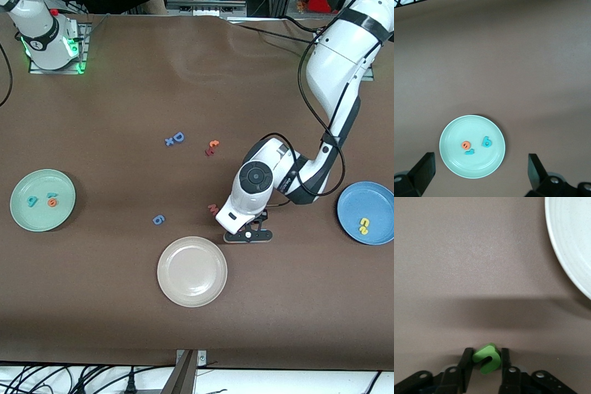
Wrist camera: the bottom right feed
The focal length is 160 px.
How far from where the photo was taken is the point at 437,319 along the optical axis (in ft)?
0.51

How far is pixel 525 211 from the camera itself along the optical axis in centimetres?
14.5

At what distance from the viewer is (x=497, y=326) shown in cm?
15.3

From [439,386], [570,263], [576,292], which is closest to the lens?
[439,386]

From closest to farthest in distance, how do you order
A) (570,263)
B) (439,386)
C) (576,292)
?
1. (439,386)
2. (570,263)
3. (576,292)

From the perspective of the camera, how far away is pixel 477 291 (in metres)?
0.15

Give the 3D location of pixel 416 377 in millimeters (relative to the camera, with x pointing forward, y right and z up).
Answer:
(107, -51, -55)

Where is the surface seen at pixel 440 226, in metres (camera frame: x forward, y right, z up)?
(0.148, -0.048, 0.064)

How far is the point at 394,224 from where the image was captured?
14.9cm

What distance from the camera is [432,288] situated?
152 mm

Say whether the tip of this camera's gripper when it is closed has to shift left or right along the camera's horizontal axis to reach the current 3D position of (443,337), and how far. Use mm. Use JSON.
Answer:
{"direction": "left", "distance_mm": 41}

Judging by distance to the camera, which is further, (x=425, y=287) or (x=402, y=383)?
(x=425, y=287)

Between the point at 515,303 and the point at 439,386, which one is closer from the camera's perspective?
the point at 439,386

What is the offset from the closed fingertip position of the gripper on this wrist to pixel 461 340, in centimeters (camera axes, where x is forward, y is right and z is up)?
(-0.9, -2.4, 2.0)

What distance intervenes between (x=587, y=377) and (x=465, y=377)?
120 mm

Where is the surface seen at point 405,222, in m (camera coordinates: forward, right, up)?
(0.149, -0.080, 0.067)

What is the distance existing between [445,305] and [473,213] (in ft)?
0.29

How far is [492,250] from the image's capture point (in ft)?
0.49

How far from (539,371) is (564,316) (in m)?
0.06

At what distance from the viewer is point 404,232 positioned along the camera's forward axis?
0.15m

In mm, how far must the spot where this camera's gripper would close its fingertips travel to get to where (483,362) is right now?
10

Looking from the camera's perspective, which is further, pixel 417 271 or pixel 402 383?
pixel 417 271

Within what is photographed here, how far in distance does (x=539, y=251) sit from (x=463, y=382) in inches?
5.10

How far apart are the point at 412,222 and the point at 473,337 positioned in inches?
4.80

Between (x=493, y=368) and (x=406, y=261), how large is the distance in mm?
130

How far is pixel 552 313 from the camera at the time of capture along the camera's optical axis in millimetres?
151

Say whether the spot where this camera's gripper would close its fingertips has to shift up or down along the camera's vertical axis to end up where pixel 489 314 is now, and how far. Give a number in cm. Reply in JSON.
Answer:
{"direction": "up", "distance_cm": 4.6}
